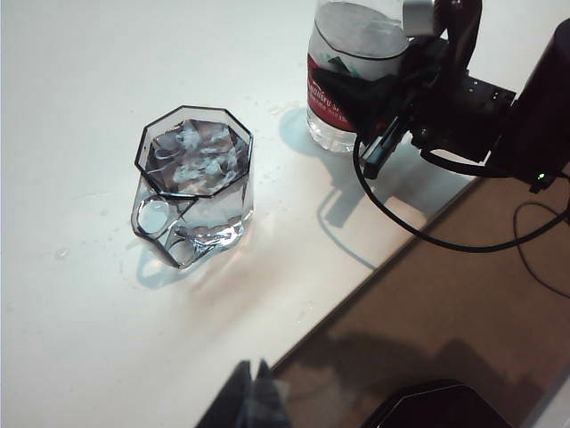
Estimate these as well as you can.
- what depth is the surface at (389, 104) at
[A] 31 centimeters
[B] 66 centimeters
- [A] 31 centimeters
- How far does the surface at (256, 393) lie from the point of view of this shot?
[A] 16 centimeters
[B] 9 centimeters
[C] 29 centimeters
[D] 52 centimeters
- [B] 9 centimeters
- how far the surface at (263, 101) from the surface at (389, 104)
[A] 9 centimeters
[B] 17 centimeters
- [B] 17 centimeters
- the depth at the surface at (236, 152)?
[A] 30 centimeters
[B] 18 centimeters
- [A] 30 centimeters
